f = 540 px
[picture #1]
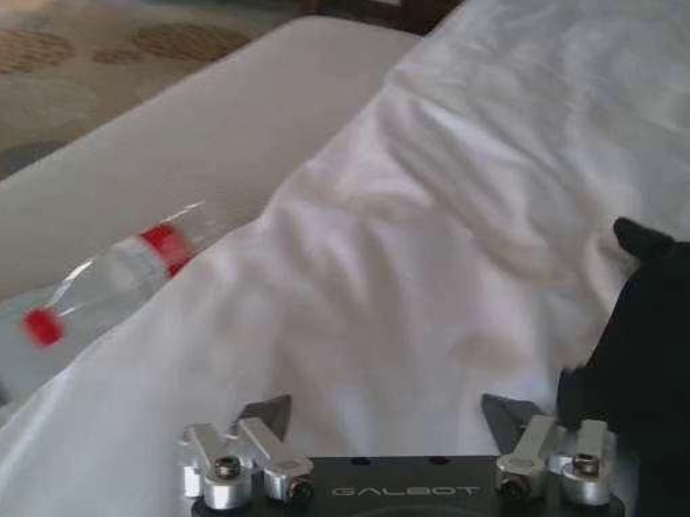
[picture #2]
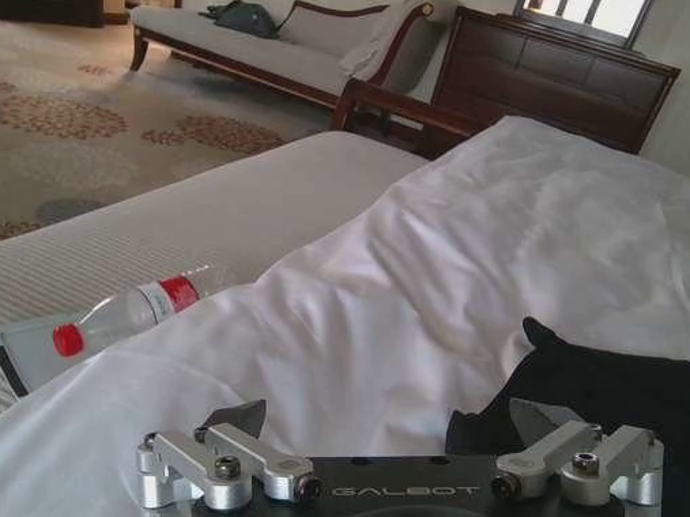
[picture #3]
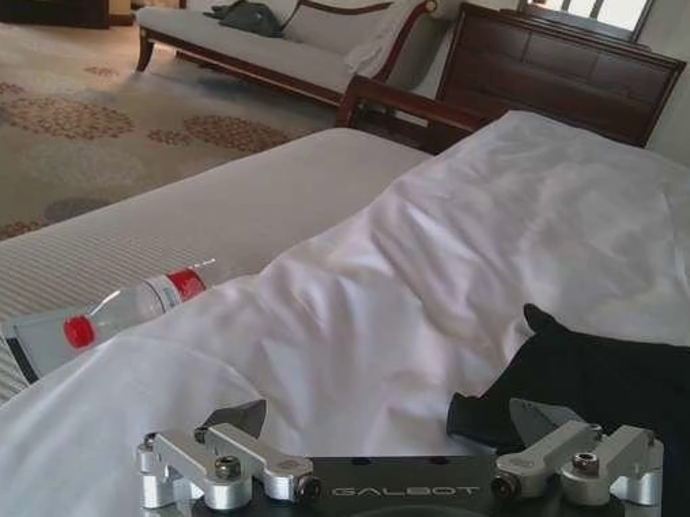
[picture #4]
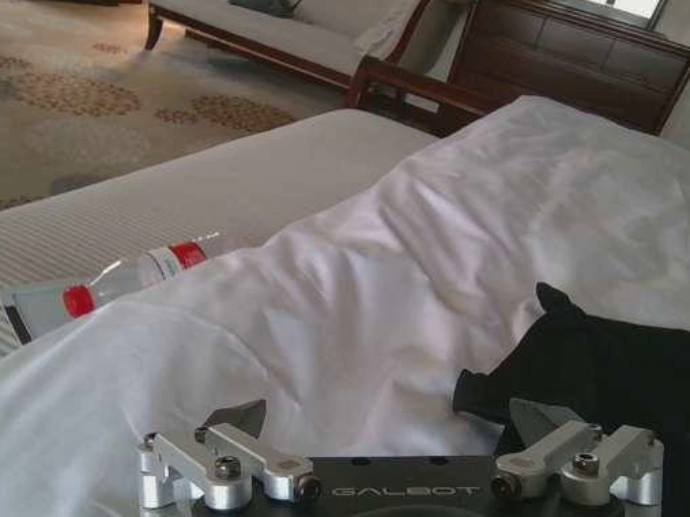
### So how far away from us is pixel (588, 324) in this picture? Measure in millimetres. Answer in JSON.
{"result_mm": 412}

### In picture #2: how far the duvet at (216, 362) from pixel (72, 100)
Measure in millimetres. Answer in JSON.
{"result_mm": 2745}

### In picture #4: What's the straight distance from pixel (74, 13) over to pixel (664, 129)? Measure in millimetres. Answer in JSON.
{"result_mm": 3780}

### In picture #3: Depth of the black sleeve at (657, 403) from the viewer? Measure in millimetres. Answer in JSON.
{"result_mm": 414}

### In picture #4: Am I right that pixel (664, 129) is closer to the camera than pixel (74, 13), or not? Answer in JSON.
{"result": true}

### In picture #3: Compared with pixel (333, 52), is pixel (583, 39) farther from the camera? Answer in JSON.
{"result": false}

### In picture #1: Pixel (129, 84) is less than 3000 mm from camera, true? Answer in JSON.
{"result": true}

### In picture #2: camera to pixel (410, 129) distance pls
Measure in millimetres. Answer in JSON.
{"result_mm": 3437}

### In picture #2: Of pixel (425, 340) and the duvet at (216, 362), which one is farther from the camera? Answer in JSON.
{"result": "pixel (425, 340)"}

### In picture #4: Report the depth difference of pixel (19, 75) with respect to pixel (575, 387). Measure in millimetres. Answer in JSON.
{"result_mm": 2107}

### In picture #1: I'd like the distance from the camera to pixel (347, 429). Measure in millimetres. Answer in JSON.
{"result_mm": 234}

